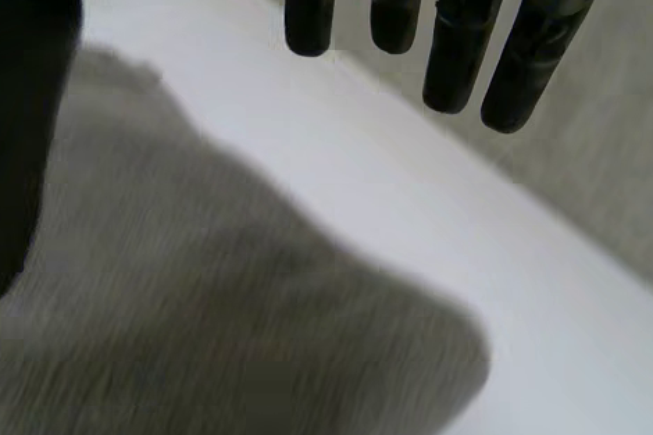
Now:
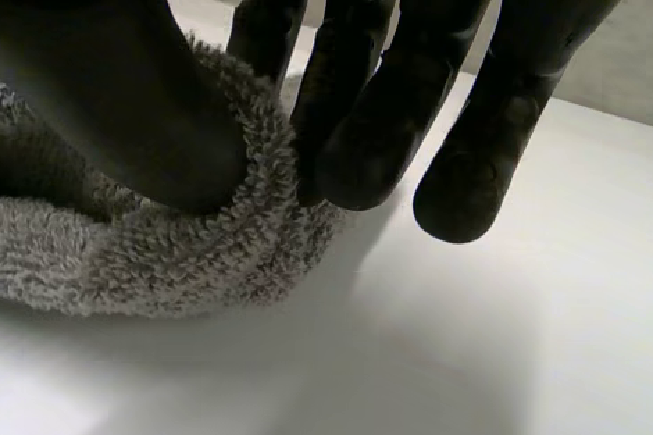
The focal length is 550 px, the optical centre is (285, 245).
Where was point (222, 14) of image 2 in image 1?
[379, 100]
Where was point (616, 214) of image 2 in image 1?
out of view
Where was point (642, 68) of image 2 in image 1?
out of view
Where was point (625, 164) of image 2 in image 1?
out of view
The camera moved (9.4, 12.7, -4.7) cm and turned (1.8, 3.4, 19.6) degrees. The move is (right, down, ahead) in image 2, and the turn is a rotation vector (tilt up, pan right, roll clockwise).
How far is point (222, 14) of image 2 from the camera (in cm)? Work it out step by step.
Match in image 1: (379, 100)
Lens distortion: small
Without the rotation = (379, 100) rotated by (-1.8, -3.4, -19.6) degrees = (295, 102)
Disparity in y = 102 − 14 = 88 px
Pixels from centre = 102 − 245 = -143 px
Depth = (focal length × move down − pixels from centre × move ahead) ÷ disparity = (550 × 12.7 − (-143) × (-4.7)) ÷ 88 = (6985 − 672.1) ÷ 88 = 6312.9 ÷ 88 = 71.7 cm
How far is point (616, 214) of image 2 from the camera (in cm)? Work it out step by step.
Match in image 1: out of view, so can't triangulate
Depth ≈ 41.2 cm
